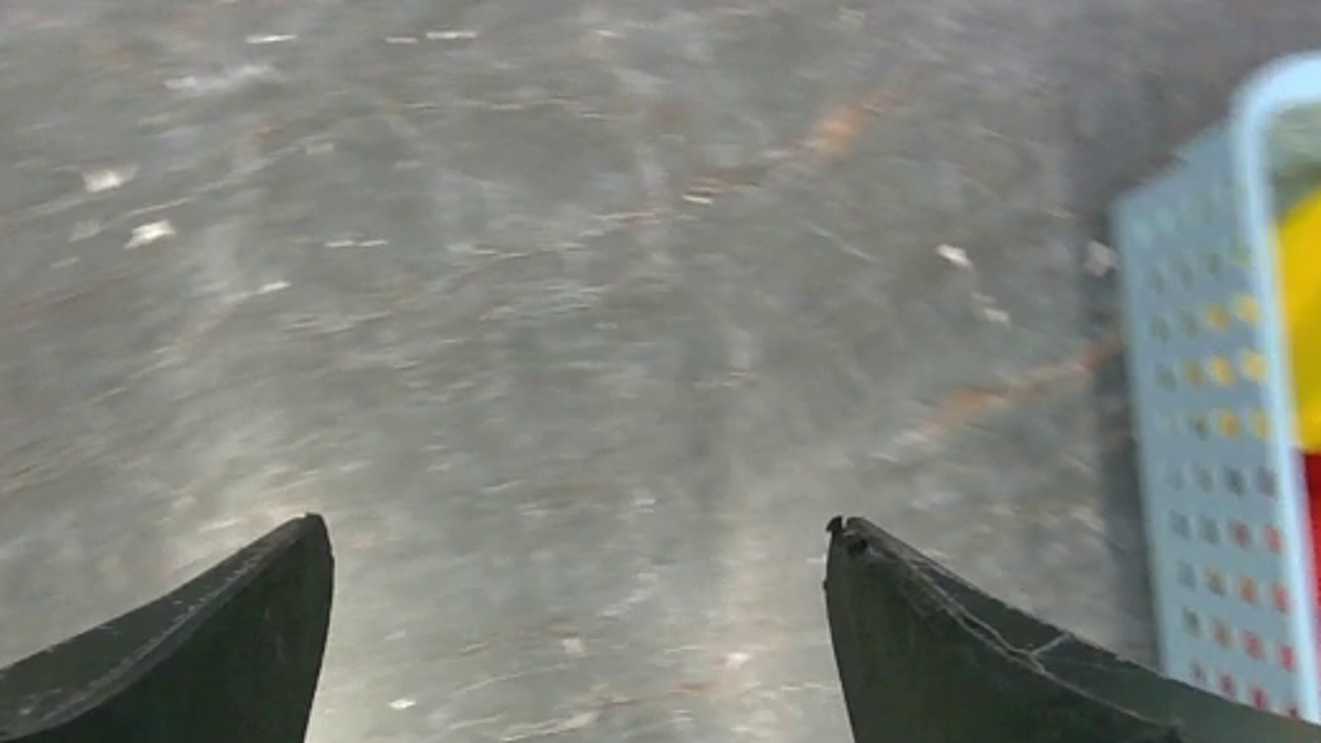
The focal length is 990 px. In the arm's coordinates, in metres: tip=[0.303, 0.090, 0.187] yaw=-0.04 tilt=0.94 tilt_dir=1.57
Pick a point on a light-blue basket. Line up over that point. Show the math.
Light-blue basket: pixel (1317, 117)
Spot straight below the gripper: (608, 495)
Error right in the picture ≈ 0.183 m
Error up in the picture ≈ 0.097 m
Picture right, in the arm's axes = (cos(yaw), sin(yaw)) = (cos(-0.04), sin(-0.04)) = (0.999, -0.040)
Picture up, in the arm's axes = (-sin(yaw), cos(yaw)) = (0.040, 0.999)
Move = error right × picture right + error up × picture up = 0.183 × (0.999, -0.040) + 0.097 × (0.040, 0.999) = (0.187, 0.090) m
New position = tip + move = (0.303, 0.090) + (0.187, 0.090) = (0.490, 0.180) m
Length of the move = √(0.187² + 0.090²) = 0.208 m
Lined up before moving (within 0.02 m)? 0.208 ≥ 0.02, so no
